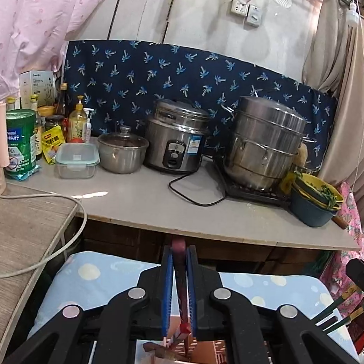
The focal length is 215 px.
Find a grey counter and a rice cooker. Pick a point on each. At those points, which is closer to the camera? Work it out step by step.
Grey counter: at (144, 200), depth ≈ 62.7 cm
Rice cooker: at (176, 136), depth ≈ 74.0 cm
Compare the depths: 62.7 < 74.0
Closer: grey counter
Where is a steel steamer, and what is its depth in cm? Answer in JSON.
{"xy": [266, 143], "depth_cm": 66.6}
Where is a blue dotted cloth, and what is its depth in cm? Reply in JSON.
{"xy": [95, 276], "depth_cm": 39.4}
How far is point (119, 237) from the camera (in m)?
0.67
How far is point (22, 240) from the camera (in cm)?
33.6
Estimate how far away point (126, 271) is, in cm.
42.9
